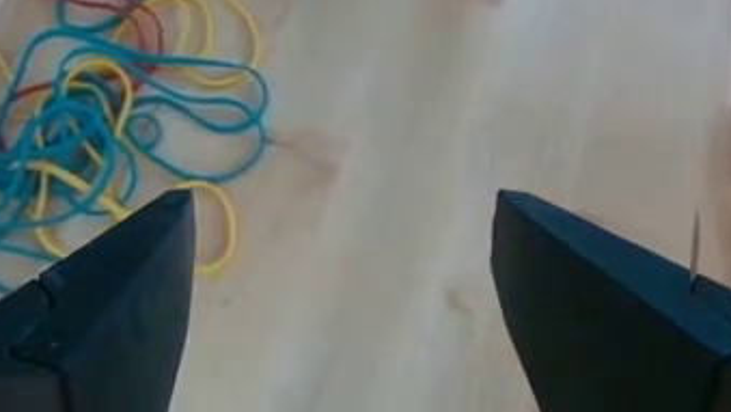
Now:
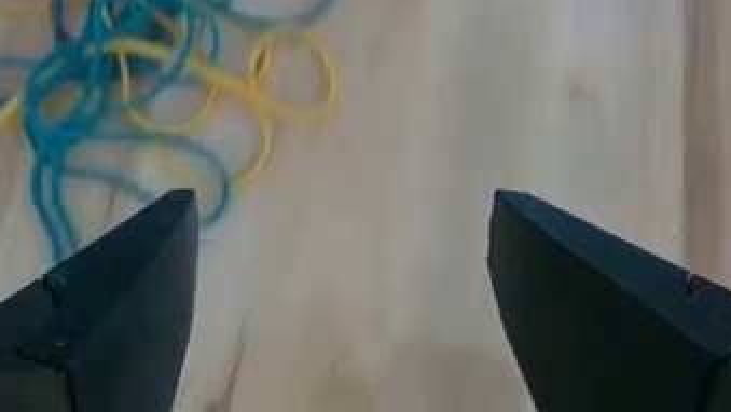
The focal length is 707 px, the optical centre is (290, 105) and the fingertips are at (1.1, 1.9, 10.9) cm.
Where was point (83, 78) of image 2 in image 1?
[3, 189]
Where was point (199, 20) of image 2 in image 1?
[122, 158]
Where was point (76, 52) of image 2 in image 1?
[3, 163]
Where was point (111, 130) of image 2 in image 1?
[15, 244]
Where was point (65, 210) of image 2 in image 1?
out of view
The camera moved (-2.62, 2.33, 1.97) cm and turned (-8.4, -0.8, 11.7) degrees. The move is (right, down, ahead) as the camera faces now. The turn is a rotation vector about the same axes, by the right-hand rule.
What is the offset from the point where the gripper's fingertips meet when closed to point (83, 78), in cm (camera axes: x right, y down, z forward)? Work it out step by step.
In image 1: (3, 189)
Lens distortion: small
Corrected for the turn = (3, 189) rotated by (8.4, 0.8, -11.7) degrees = (30, 140)
Parallax in y = 140 - 78 = 62 px
Pixels from centre = 140 - 105 = 35 px
Depth = (focal length * move down - pixels from centre * move ahead) / parallax = (707 * 2.33 - 35 * 1.97) / 62 = (1647.31 - 68.95) / 62 = 1578.36 / 62 = 25.5 cm
Right of the camera = (x - centre x) * depth / focal length = (83 - 290) * 25.5 / 707 = -7.5 cm
Down from the camera = (y - centre y) * depth / focal length = (78 - 105) * 25.5 / 707 = -1.0 cm
Offset = (right, down, depth) - fingertips = (-7.5, -1.0, 25.5) - (1.1, 1.9, 10.9) = (-8.6, -2.9, 14.6) cm
Between the fingers? no
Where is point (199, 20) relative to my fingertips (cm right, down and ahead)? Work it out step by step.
In image 1: (122, 158)
Lens distortion: small
Corrected for the turn = (122, 158) rotated by (8.4, 0.8, -11.7) degrees = (137, 87)
Parallax in y = 87 - 20 = 67 px
Pixels from centre = 87 - 105 = -18 px
Depth = (focal length * move down - pixels from centre * move ahead) / parallax = (707 * 2.33 - (-18) * 1.97) / 67 = (1647.31 - (-35.46)) / 67 = 1682.77 / 67 = 25.1 cm
Right of the camera = (x - centre x) * depth / focal length = (199 - 290) * 25.1 / 707 = -3.2 cm
Down from the camera = (y - centre y) * depth / focal length = (20 - 105) * 25.1 / 707 = -3.0 cm
Offset = (right, down, depth) - fingertips = (-3.2, -3.0, 25.1) - (1.1, 1.9, 10.9) = (-4.3, -4.9, 14.2) cm
Between the fingers? no
